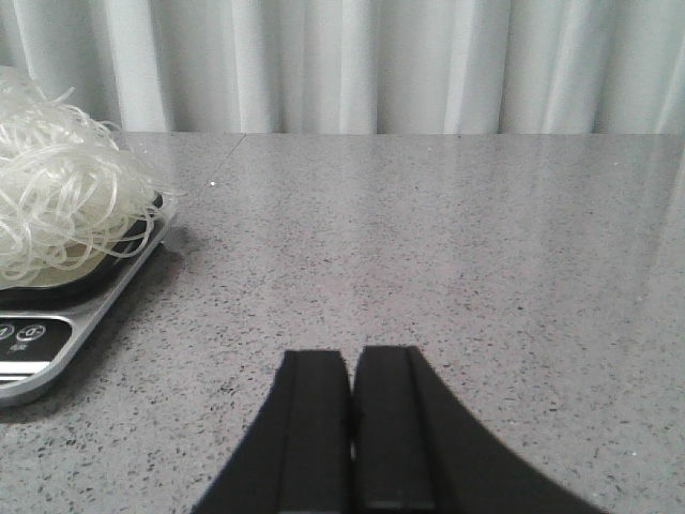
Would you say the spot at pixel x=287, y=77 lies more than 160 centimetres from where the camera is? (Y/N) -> N
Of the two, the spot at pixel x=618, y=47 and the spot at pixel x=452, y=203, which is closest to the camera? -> the spot at pixel x=452, y=203
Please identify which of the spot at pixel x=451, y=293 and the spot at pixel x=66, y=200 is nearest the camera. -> the spot at pixel x=66, y=200
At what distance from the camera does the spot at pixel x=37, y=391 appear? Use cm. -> approx. 22.7 centimetres
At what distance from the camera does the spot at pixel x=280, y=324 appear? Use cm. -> approx. 29.4 centimetres
